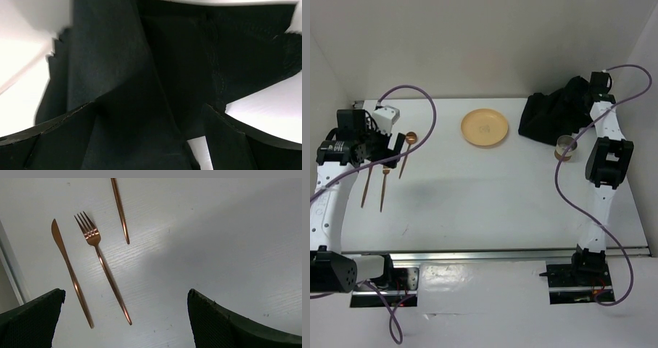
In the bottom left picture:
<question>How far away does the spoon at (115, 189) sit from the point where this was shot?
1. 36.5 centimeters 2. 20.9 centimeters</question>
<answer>1</answer>
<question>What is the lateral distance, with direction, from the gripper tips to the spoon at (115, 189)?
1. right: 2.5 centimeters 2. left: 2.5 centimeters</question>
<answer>2</answer>
